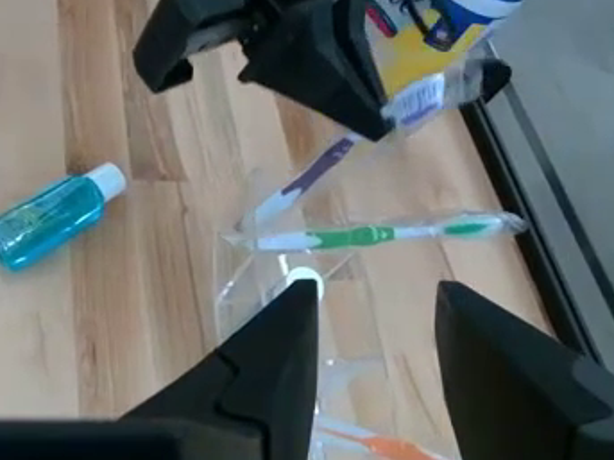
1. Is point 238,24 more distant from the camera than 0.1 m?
Yes.
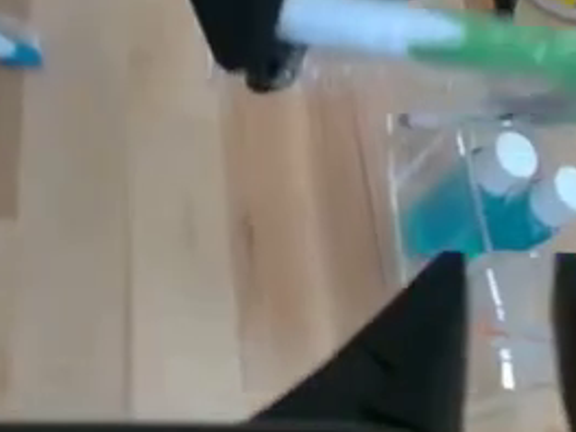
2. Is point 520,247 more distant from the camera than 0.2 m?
Yes.
